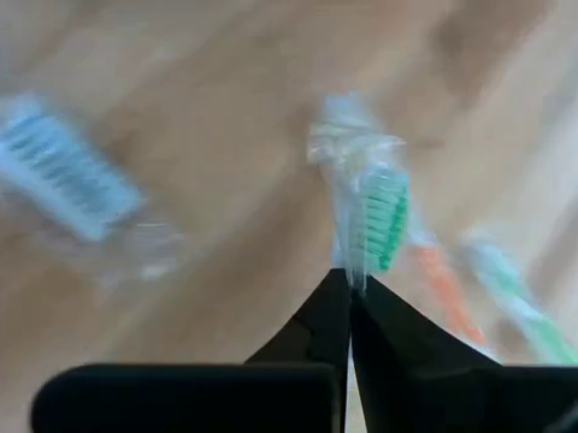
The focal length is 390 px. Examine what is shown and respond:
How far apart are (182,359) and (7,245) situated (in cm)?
5.1

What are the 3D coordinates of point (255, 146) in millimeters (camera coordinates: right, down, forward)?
(-9, -20, 114)

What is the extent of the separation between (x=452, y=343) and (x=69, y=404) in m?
0.06

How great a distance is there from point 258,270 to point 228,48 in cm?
6.3

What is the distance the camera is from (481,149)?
0.527 ft

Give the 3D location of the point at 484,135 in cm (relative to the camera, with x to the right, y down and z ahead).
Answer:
(8.3, -3.4, 16.1)

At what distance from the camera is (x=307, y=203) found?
0.407 ft

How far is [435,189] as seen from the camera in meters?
0.15

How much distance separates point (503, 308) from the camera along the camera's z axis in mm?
179

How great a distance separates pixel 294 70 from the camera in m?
0.12

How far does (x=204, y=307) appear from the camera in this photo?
0.365 feet

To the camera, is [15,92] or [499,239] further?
[499,239]

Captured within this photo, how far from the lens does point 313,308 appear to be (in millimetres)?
79

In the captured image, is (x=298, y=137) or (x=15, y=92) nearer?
(x=15, y=92)

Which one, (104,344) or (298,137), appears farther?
(298,137)

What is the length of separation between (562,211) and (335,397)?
0.21 meters

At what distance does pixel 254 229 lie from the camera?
0.382ft

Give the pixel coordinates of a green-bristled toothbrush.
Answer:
(381, 223)
